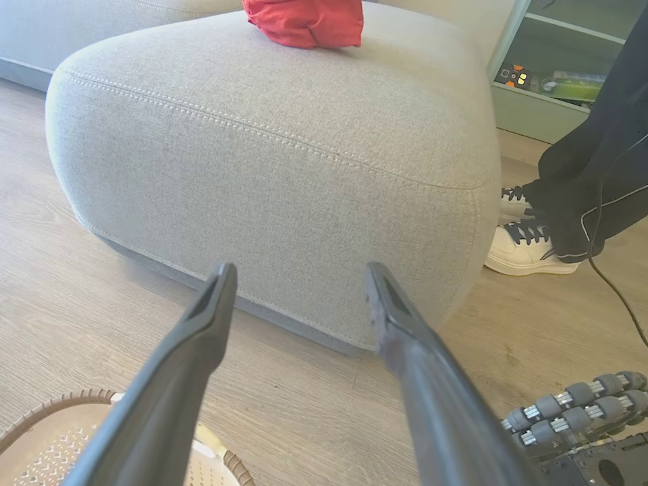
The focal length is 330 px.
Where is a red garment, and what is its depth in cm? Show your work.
Position in the image: (308, 24)
Opposite edges: (252, 24), (362, 24)
Apparent size = 362 − 252 = 110 px
True size ≈ 14.0 cm
Distance from the camera = focal length × true size ÷ apparent size = 330 × 14.0 ÷ 110 = 42.0 cm
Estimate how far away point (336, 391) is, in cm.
49.0
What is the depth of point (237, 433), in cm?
42.7
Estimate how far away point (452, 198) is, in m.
0.305
